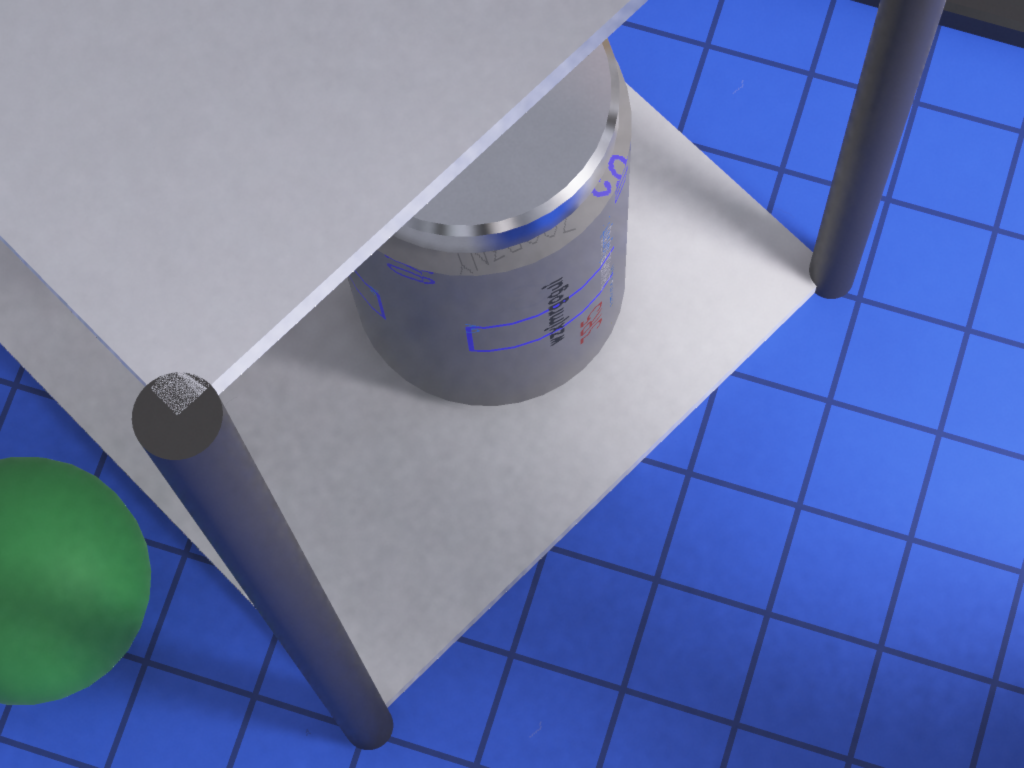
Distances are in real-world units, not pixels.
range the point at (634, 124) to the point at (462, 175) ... 6.3 in
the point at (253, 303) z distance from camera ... 13.6 in
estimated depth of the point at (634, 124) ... 26.7 in
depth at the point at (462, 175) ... 20.8 in
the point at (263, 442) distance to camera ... 25.7 in
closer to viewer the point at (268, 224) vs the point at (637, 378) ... the point at (268, 224)
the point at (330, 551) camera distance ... 25.3 in
